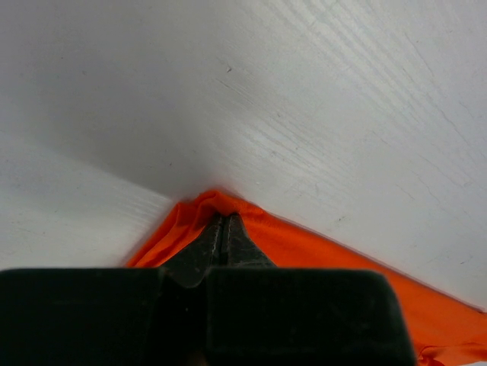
Left or right: where is the orange cloth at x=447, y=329 relative to the jaws? right
What's the approach-axis offset to the orange cloth from the fingertips? (in m) Number only. 0.006
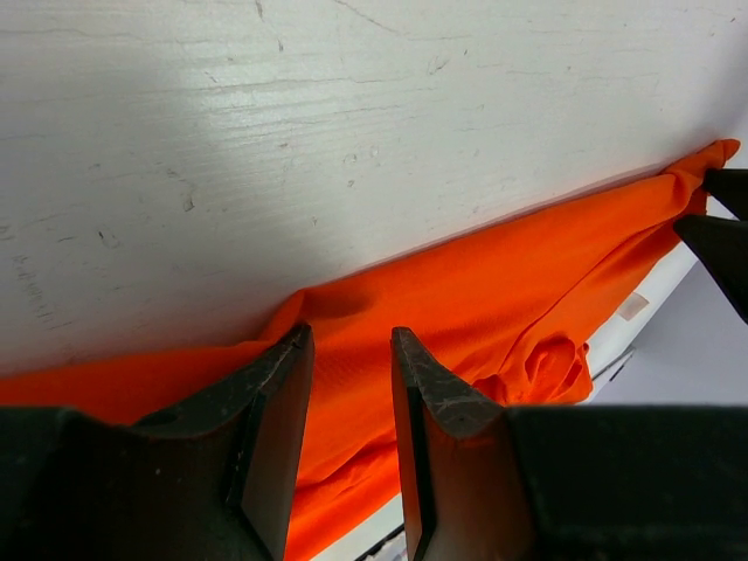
Left or right: where is the orange cloth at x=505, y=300 relative to the jaws? right
What's the approach-axis offset to the orange cloth from the fingertips? (in m) Number only. 0.057
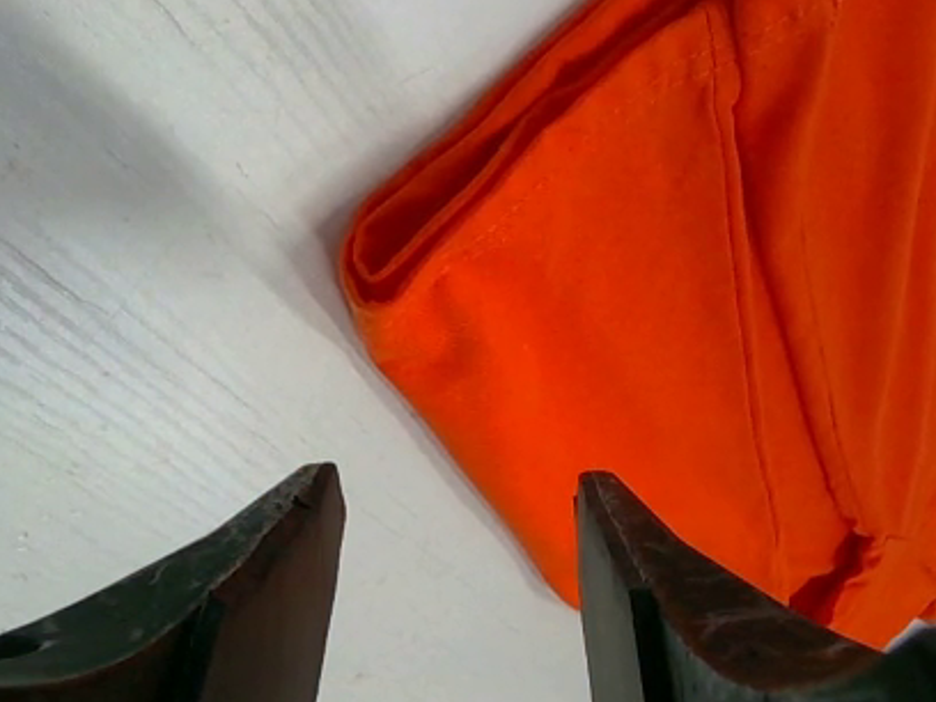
Left or right: where is the orange cloth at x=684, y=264 relative to the jaws? right
What's the approach-axis offset to the orange cloth from the fingertips? (in m) Number only. 0.107
